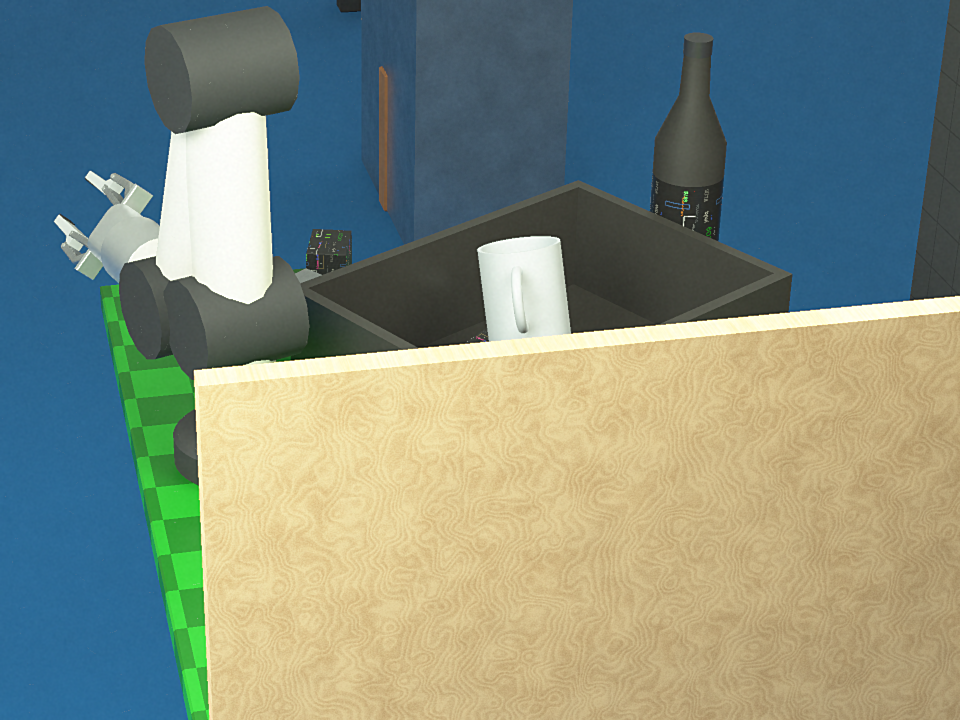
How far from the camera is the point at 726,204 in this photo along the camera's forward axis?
4487 millimetres

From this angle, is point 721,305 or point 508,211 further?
point 508,211

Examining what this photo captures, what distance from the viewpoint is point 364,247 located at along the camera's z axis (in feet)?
13.99

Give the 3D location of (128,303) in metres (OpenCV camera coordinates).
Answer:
(-0.330, -0.053, 2.026)

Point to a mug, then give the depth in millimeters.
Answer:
[524,288], 2063 millimeters

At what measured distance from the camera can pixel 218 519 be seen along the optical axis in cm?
134.4

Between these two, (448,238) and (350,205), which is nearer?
(448,238)

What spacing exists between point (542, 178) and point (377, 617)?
2824 millimetres

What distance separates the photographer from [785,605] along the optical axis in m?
1.49

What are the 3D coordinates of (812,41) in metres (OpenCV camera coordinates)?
(0.827, -0.792, 5.362)

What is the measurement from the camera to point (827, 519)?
146.3cm

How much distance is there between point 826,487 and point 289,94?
0.65 metres

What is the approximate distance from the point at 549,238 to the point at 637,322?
0.23 m

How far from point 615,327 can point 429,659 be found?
905mm

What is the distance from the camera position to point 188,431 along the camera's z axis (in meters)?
2.02

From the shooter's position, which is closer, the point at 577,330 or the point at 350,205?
the point at 577,330

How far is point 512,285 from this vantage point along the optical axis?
2031 millimetres

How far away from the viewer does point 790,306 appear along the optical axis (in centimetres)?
408.4
